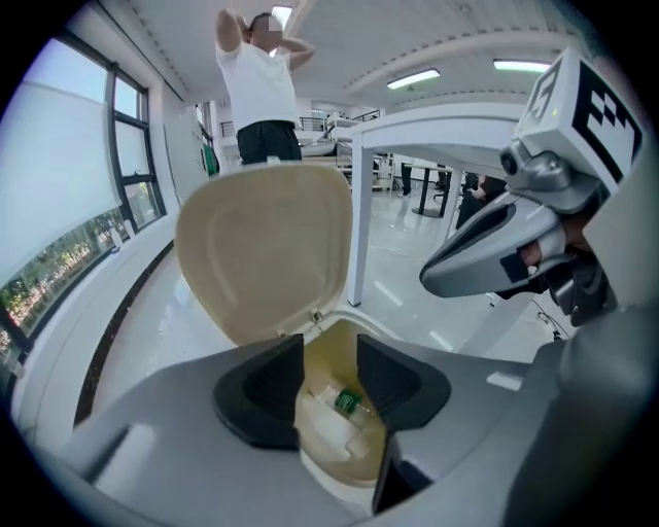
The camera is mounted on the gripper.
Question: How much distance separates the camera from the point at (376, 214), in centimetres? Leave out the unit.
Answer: 221

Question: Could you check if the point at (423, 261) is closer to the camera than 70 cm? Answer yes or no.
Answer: No.

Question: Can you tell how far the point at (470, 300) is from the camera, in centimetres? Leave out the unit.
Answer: 75

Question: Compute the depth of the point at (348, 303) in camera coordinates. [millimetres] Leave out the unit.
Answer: 817

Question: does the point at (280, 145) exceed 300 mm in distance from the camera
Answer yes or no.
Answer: Yes.

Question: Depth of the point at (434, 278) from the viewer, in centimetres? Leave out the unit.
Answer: 10

